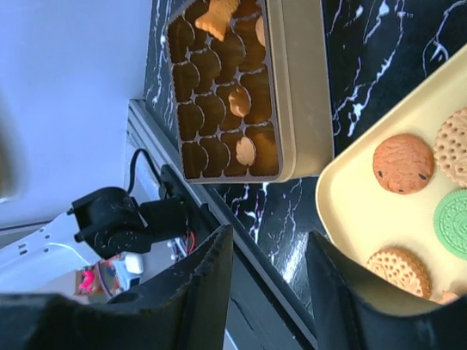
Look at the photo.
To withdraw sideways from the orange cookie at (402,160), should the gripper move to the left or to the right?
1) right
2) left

2

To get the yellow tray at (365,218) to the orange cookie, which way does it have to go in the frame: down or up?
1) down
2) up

2

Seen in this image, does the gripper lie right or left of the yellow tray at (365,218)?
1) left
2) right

1

